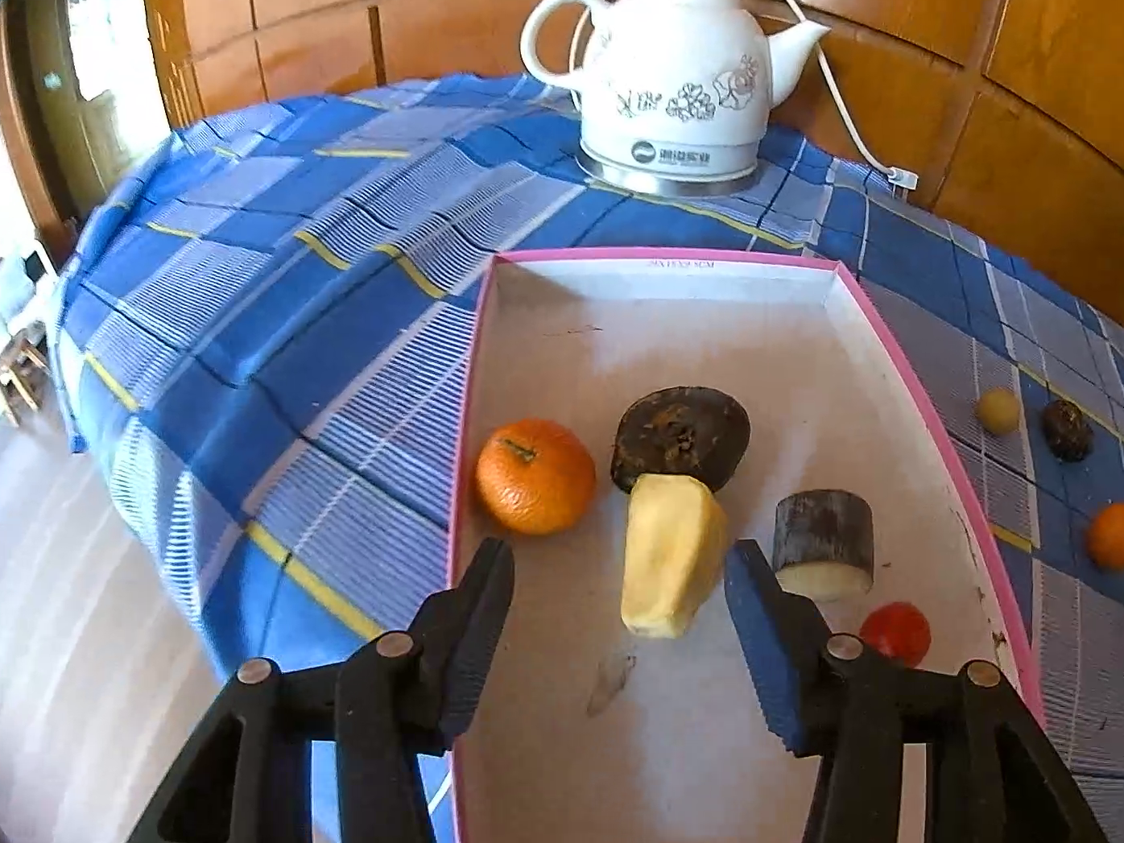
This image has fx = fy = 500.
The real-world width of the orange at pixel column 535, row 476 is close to 0.04 m.
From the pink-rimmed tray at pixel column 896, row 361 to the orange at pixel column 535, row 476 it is 0.17 m.
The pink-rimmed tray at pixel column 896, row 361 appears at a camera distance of 0.20 m.
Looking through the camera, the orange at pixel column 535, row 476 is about 0.15 m away.
